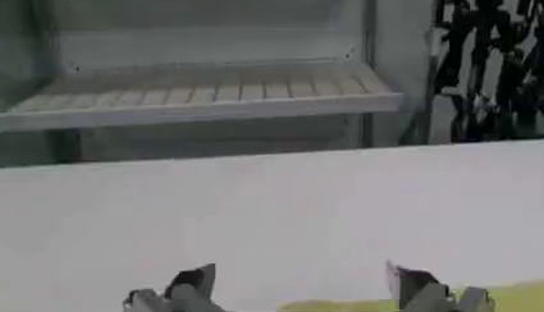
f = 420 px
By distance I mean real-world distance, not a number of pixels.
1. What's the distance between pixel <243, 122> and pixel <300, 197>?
About 89 centimetres
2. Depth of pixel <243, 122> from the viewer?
About 129 centimetres
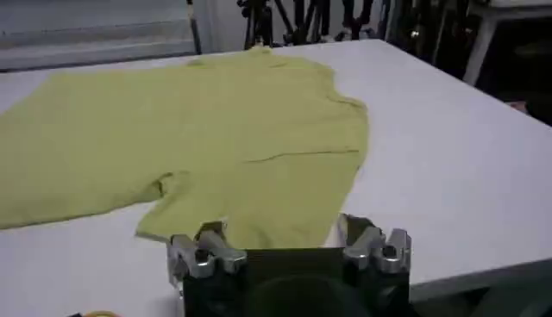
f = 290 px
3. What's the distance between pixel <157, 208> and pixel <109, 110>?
About 25 centimetres
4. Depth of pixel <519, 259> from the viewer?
About 19 centimetres
